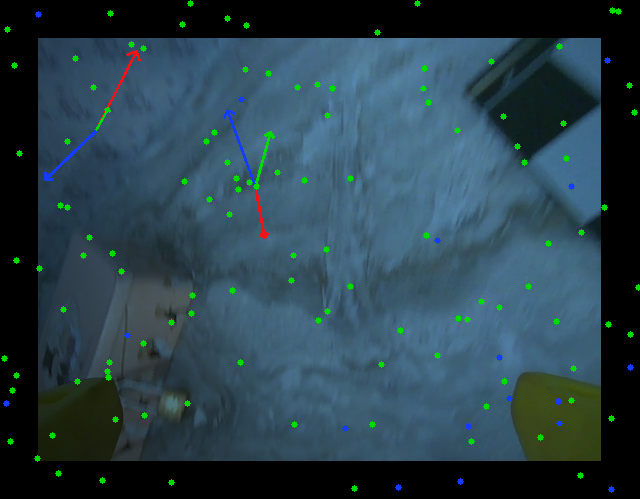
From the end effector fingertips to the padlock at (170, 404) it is 360 millimeters.
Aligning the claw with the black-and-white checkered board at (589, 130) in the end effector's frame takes 123 millimeters right and 42 millimeters up.
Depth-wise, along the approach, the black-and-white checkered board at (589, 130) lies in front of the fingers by 112 millimeters.
